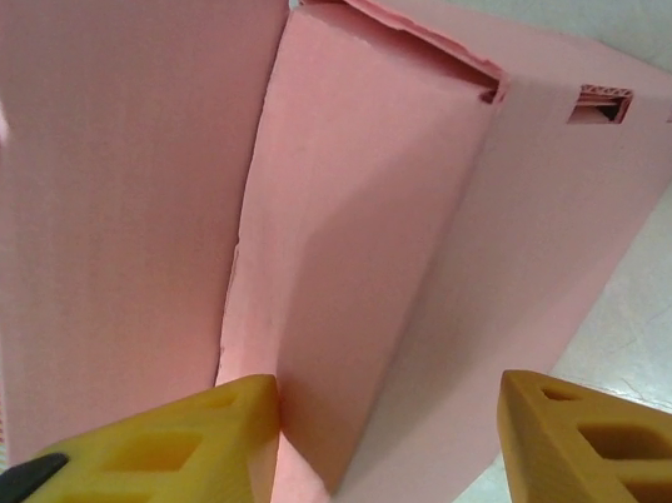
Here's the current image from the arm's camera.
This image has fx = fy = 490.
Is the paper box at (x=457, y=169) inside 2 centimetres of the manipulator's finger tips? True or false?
False
